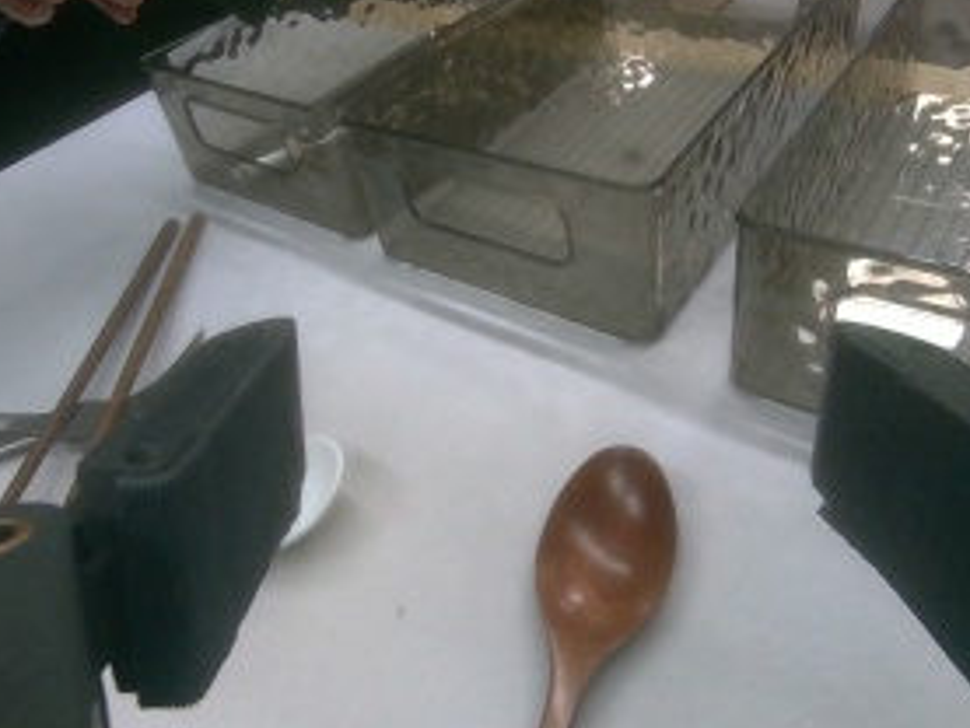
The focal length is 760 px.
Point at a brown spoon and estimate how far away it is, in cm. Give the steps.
Location: (600, 565)
Opposite edges: (537, 588), (667, 588)
Size in pixels = 667 - 537 = 130 px
Real size: about 3.8 cm
Distance from the camera = focal length * real size / size in pixels = 760 * 3.8 / 130 = 22.2 cm
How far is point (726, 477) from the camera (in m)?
0.26
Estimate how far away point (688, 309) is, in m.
0.32
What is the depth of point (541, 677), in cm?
21.8
